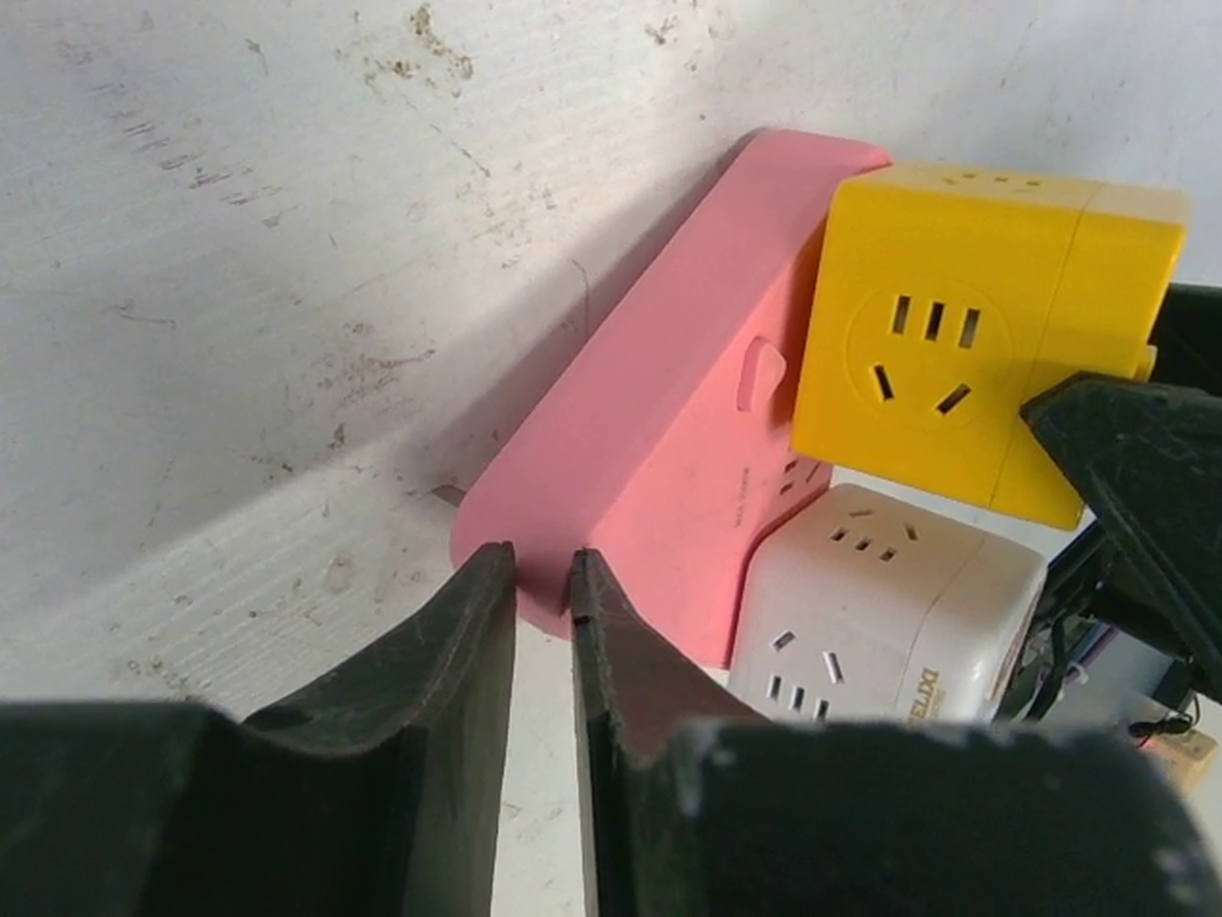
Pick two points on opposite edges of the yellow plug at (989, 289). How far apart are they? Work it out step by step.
Physical size ≈ 6.4 cm
Opposite edges: (939, 493), (1019, 174)
Apparent size = √((1019 − 939)² + (493 − 174)²) = 329 px
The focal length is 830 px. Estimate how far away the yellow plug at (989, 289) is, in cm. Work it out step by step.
Distance = focal length × physical size ÷ apparent size = 830 × 6.4 ÷ 329 = 16.1 cm
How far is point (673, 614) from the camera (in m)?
0.180
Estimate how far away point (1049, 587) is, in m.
0.484
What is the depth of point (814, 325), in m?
0.173
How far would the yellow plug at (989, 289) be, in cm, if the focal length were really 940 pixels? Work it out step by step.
Distance = focal length × physical size ÷ apparent size = 940 × 6.4 ÷ 329 = 18.3 cm
